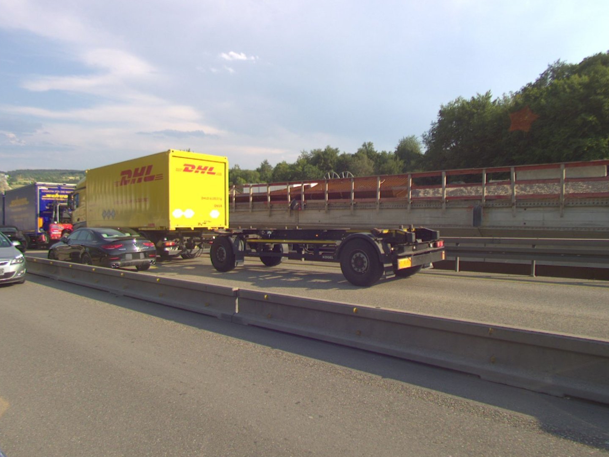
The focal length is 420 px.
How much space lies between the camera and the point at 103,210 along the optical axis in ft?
59.7

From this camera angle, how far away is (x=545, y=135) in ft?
185

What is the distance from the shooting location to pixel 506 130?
67356 millimetres

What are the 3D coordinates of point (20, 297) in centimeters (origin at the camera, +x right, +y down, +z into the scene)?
(-608, 142, 900)

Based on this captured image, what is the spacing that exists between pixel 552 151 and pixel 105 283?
2471 inches

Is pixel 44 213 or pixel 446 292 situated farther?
pixel 44 213

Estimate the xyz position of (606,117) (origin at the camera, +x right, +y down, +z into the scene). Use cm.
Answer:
(3687, -1316, 5122)

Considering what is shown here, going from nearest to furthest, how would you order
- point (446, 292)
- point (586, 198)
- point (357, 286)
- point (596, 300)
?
point (596, 300)
point (446, 292)
point (357, 286)
point (586, 198)

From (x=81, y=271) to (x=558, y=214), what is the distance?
1578 centimetres

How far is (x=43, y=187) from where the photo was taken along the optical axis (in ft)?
84.1

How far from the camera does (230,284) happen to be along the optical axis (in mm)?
10073

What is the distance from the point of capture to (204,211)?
15.7 m

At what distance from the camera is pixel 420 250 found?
976 cm

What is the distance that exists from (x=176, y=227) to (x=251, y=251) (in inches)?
120

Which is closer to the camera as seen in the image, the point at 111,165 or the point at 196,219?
the point at 196,219

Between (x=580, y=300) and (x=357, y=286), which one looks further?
(x=357, y=286)

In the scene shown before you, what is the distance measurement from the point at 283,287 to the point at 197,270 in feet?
16.8

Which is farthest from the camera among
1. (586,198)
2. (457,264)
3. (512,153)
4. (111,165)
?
(512,153)

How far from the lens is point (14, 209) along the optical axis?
29.0 metres

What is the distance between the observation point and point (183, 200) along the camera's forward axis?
1502cm

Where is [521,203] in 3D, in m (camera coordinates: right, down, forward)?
(8.38, -0.95, 16.26)

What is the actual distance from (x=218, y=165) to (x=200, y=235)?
269cm

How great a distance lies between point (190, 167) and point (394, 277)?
335 inches
